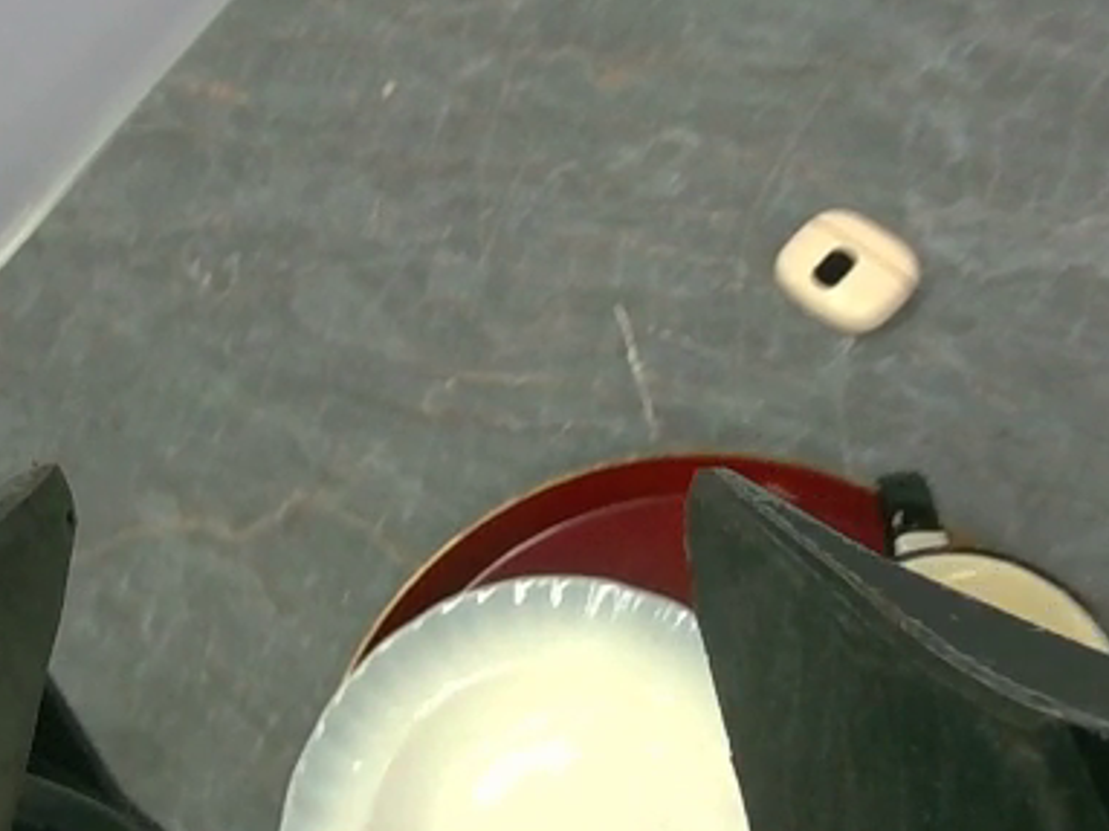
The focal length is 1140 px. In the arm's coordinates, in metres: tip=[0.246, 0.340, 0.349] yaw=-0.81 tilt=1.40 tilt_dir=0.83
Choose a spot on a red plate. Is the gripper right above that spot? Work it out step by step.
Red plate: pixel (606, 522)
Where the gripper would land: (722, 807)
Error right in the picture ≈ -0.029 m
Error up in the picture ≈ 0.113 m
Picture right, in the arm's axes = (cos(yaw), sin(yaw)) = (cos(-0.81), sin(-0.81)) = (0.689, -0.724)
Picture up, in the arm's axes = (-sin(yaw), cos(yaw)) = (0.724, 0.689)
Move = error right * picture right + error up * picture up = -0.029 * (0.689, -0.724) + 0.113 * (0.724, 0.689) = (0.062, 0.099) m
Target = tip + move = (0.246, 0.340) + (0.062, 0.099) = (0.308, 0.439) m
Length of the move = sqrt(0.062^2 + 0.099^2) = 0.117 m
Lined up (within 0.02 m)? 0.117 >= 0.02, so no
